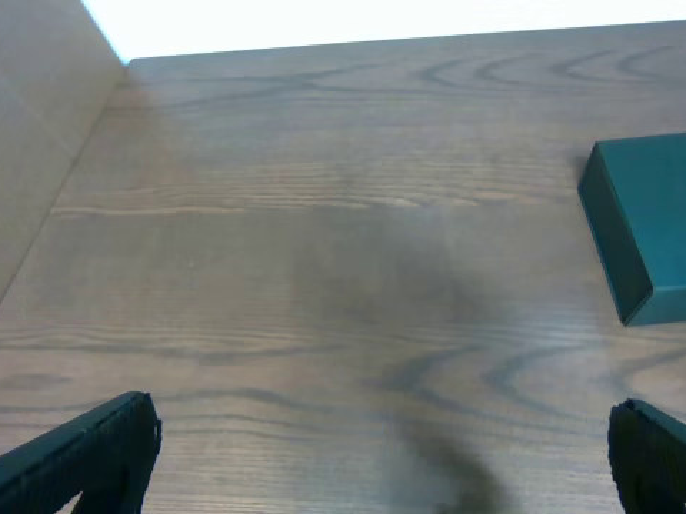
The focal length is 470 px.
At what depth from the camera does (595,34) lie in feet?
2.21

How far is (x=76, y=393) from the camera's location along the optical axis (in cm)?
52.5

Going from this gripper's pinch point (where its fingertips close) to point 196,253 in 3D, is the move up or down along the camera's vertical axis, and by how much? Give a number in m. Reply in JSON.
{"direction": "up", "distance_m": 0.038}

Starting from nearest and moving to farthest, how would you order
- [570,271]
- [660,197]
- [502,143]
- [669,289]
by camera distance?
[669,289] < [660,197] < [570,271] < [502,143]

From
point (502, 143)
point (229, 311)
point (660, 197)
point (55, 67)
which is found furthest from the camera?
point (55, 67)

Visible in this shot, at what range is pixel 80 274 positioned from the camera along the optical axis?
613 millimetres

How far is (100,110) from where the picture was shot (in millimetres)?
785

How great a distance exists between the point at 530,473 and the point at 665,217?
265 millimetres

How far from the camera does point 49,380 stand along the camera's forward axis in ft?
1.77

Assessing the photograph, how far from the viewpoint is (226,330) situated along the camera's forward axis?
530 mm

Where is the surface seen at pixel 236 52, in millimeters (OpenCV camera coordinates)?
(-181, -353, 814)

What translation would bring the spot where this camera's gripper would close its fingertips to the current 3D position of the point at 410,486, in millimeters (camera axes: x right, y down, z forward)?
(53, 171, 315)

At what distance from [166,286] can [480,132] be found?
44.9 centimetres

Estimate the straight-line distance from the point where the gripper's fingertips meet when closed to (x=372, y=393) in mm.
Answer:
380

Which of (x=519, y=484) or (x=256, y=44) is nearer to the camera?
(x=519, y=484)

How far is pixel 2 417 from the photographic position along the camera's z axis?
527 mm

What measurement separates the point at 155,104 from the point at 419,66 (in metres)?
0.43

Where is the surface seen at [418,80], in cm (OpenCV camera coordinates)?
(11.4, -26.6, 69.2)

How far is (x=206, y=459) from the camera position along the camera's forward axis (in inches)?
18.09

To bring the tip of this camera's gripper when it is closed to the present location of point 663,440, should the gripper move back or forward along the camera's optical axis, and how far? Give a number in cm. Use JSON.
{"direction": "back", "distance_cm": 2.2}

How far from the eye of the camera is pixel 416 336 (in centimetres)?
48.3

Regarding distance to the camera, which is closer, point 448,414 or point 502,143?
point 448,414

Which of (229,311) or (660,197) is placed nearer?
(660,197)

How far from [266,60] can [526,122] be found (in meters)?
0.44

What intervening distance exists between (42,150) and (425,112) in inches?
20.93

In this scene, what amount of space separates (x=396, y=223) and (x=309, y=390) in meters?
0.22

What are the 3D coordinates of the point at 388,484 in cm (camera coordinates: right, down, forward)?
(4.1, 20.5, 41.4)
